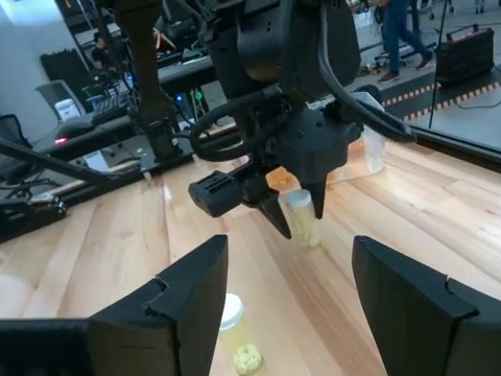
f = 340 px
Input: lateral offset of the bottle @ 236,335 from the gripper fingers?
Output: left 29 mm
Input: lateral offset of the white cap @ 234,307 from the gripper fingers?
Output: left 31 mm
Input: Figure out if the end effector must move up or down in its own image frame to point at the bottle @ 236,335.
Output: down
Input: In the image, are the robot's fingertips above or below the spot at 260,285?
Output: above
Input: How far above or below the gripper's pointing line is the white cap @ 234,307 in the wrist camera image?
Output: down 104 mm
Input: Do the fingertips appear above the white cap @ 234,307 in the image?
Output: yes
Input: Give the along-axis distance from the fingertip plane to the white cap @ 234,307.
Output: about 95 mm
